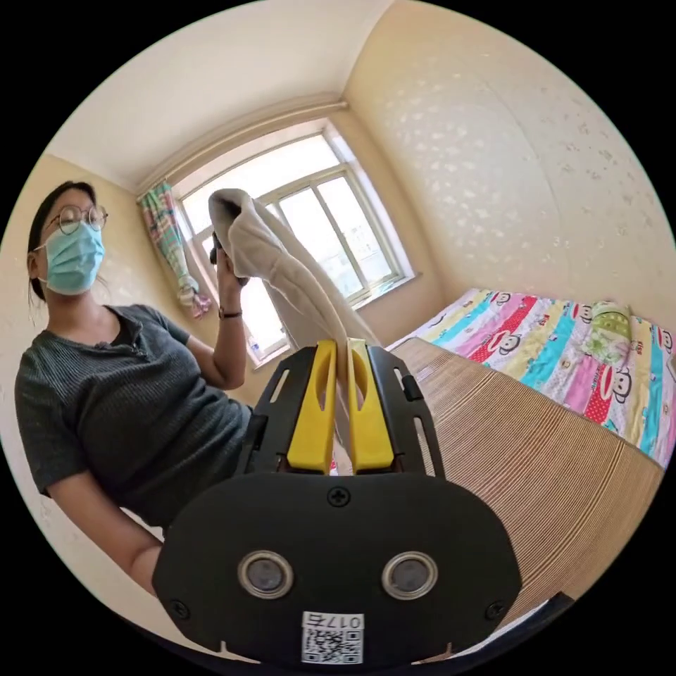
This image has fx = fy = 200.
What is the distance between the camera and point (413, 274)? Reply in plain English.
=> 1.83 m or so.
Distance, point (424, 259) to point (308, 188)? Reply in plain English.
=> It comes to 1.40 m.
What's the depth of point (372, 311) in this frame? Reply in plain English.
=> Point (372, 311) sits about 1.88 m away.
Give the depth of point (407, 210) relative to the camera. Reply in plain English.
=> 1.64 m or so.
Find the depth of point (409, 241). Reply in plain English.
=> 1.74 m from the camera.
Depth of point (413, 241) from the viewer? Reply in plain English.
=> Around 1.74 m.
